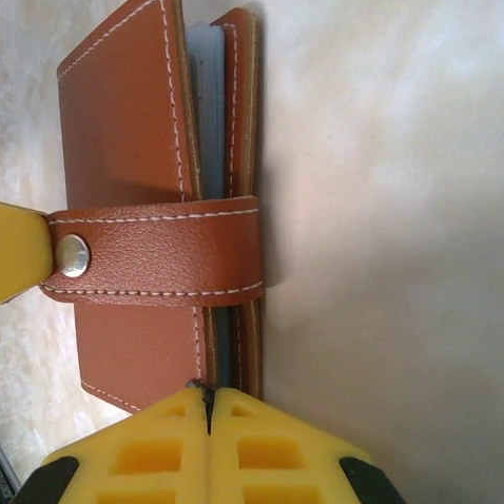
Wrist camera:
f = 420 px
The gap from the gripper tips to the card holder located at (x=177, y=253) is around 1.5 inches.
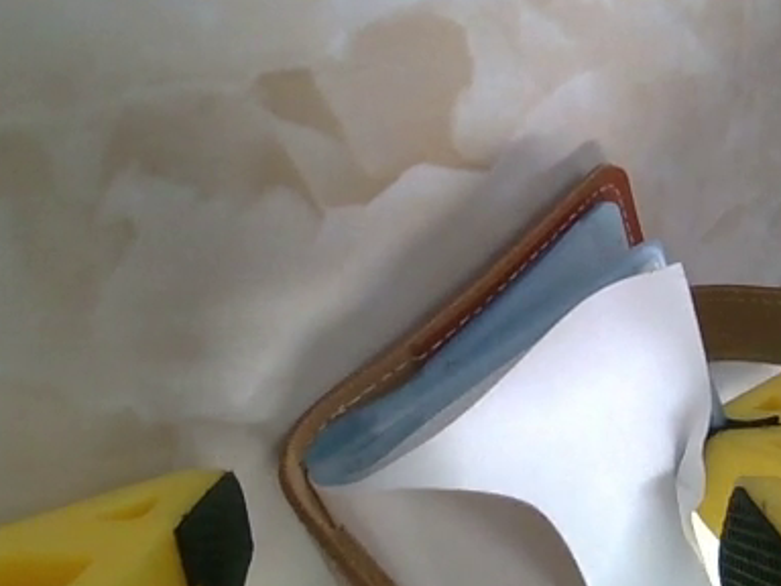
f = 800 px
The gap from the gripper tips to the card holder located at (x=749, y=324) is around 4.0 inches.
